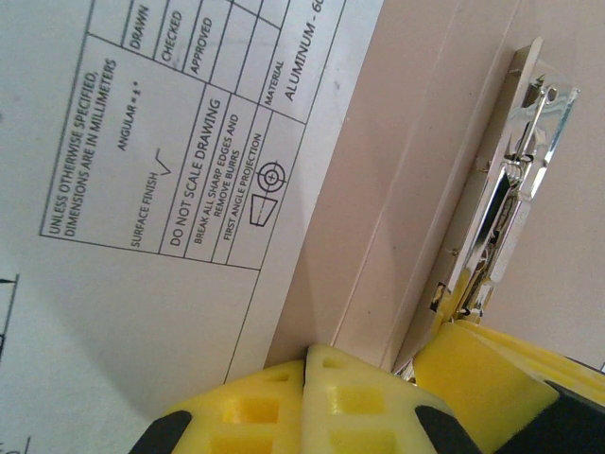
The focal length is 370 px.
Along the viewing direction, how far away is the files at (143, 142), in cm? Just the number.

5.9

Length of the straight line joining the surface at (209, 323) and the files at (143, 142), in cm? Just the number.

3.7

Next, the distance between the surface at (449, 352) and the surface at (151, 385). I need it in cm. Just the number.

7.4

